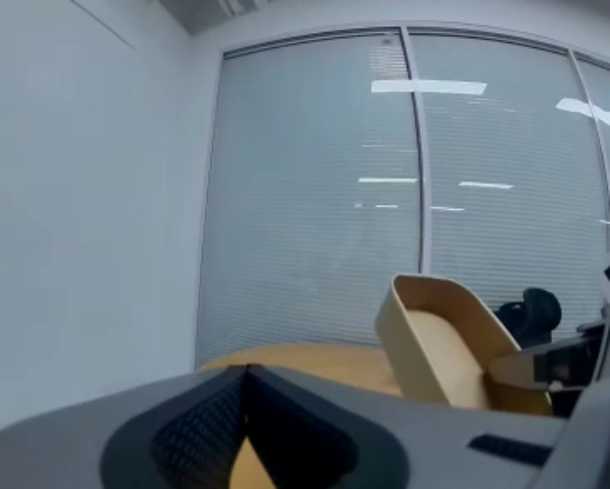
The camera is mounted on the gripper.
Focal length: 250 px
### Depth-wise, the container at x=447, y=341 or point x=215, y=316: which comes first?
The container at x=447, y=341, I think.

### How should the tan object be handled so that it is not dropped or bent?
Grip its wall firmly but gently

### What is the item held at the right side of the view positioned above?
A wooden-coloured tabletop

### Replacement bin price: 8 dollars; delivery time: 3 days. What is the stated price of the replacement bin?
The replacement bin is priced at 8 dollars.

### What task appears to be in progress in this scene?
Lifting or tilting an open bin

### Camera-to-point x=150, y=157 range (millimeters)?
Its depth is about 1029 mm.

